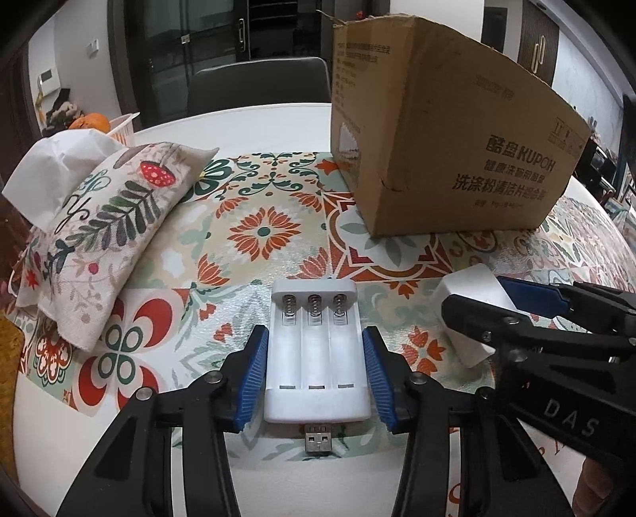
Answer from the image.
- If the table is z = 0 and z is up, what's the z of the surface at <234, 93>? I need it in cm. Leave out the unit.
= 2.8
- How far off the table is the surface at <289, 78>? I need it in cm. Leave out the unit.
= 5.3
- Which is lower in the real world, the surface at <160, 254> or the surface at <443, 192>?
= surface at <160, 254>
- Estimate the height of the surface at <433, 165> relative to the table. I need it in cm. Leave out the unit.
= 6.4
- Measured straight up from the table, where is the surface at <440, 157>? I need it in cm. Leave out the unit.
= 7.0
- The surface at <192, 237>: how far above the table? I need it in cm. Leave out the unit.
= 0.0
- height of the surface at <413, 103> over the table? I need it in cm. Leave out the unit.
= 10.1
